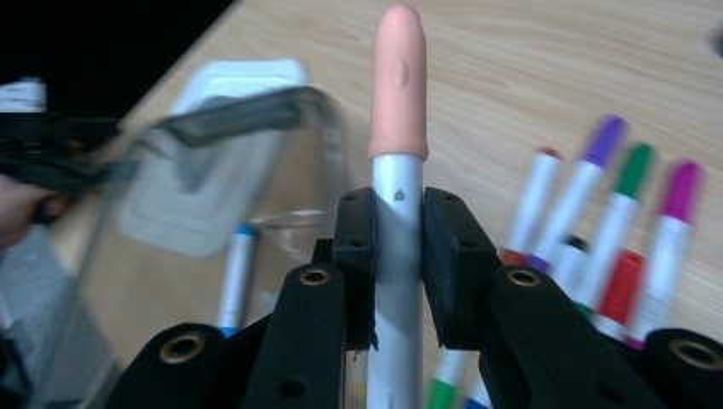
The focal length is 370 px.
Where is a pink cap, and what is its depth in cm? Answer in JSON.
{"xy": [399, 45], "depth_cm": 10.4}
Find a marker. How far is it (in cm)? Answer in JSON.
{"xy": [652, 309], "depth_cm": 21.5}
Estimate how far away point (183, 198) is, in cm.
38.9
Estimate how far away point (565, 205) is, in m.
0.258
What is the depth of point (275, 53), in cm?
45.8
